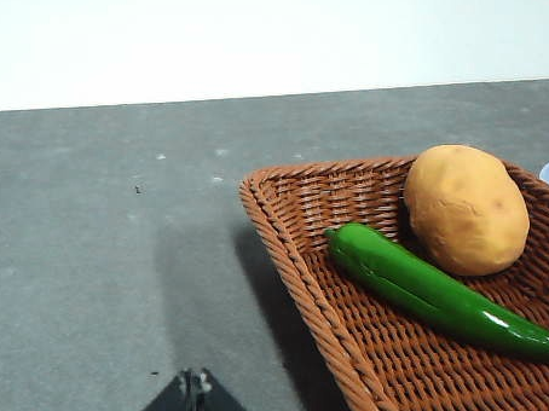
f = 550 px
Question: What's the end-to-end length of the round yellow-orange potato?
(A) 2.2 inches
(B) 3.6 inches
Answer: B

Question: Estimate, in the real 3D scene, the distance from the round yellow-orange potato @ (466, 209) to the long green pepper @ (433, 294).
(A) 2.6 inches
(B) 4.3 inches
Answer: A

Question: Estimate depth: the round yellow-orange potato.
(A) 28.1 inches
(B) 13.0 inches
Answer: B

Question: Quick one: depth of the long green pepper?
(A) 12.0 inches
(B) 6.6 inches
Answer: A

